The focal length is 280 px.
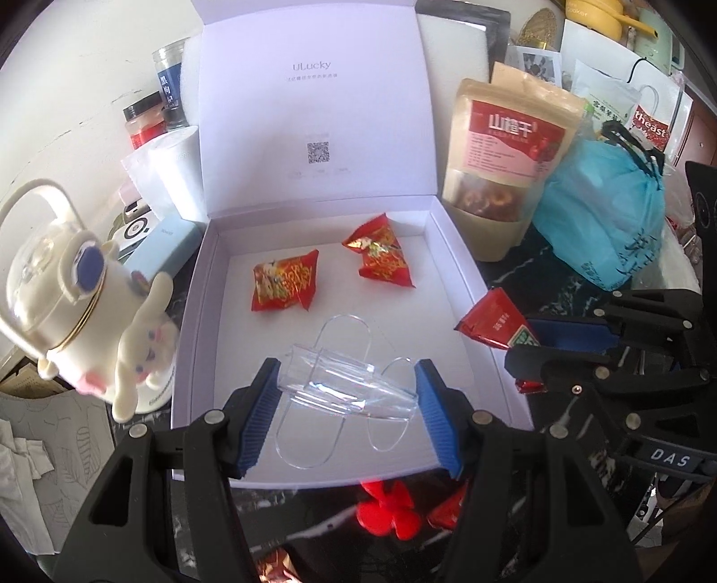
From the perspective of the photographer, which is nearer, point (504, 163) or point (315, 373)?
point (315, 373)

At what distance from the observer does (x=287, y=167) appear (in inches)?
8.72

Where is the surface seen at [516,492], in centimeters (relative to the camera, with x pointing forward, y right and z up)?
(14.3, 13.3, -16.2)

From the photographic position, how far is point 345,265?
26.2 centimetres

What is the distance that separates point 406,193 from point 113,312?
0.252 metres

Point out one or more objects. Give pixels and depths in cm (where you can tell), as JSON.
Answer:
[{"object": "red flower-shaped clip", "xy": [387, 511], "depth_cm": 12.4}, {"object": "open white cardboard box", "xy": [453, 250], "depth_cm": 22.5}, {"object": "clear plastic hair clip", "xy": [345, 390]}]

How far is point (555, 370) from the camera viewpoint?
8.5cm

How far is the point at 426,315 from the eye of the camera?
23.2 cm

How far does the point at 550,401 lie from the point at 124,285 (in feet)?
1.117

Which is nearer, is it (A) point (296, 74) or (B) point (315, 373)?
(B) point (315, 373)

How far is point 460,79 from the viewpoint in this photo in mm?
212

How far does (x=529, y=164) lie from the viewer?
0.189m

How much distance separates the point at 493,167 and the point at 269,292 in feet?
0.724

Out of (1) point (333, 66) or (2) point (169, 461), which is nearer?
(2) point (169, 461)

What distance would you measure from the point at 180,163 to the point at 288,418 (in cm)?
24.7

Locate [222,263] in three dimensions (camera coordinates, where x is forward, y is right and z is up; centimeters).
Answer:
(24.5, -12.2, 2.4)

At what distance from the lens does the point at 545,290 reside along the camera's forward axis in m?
0.250

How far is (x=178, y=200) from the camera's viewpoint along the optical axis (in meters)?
0.251
